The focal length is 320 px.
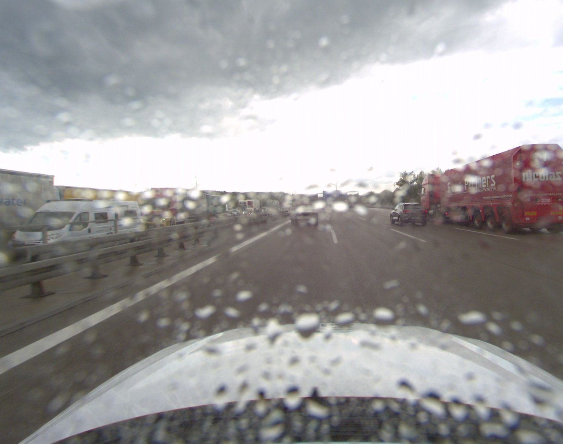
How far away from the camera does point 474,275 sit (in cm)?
604

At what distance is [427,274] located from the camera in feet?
20.8

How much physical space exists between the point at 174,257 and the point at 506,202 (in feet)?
46.2

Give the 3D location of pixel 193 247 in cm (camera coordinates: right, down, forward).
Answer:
(-289, 83, 1143)

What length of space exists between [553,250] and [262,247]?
9.15 meters

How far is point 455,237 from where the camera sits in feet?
41.4

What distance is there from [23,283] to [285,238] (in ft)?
31.9

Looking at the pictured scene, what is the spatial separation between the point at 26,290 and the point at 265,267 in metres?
4.24

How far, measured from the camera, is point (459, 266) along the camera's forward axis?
694 centimetres

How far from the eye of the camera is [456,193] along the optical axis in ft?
62.6

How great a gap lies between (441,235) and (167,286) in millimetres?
11321

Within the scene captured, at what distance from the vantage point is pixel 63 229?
14.1m

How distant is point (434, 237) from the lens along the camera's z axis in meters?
13.0

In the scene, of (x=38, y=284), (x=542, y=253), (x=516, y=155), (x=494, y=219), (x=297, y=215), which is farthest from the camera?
(x=297, y=215)

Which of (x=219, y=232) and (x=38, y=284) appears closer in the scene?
(x=38, y=284)

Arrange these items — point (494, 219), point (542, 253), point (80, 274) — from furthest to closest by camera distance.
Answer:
point (494, 219)
point (542, 253)
point (80, 274)

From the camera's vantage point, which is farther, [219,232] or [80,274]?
[219,232]

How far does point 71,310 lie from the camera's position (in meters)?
5.27

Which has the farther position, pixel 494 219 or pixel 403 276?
pixel 494 219

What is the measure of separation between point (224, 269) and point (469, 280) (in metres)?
5.31

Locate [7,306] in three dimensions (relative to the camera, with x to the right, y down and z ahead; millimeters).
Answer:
(-3876, 1182, 5279)

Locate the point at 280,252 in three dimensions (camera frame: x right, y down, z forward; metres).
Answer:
(0.02, 0.93, 10.10)

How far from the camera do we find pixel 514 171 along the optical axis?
12.5 m
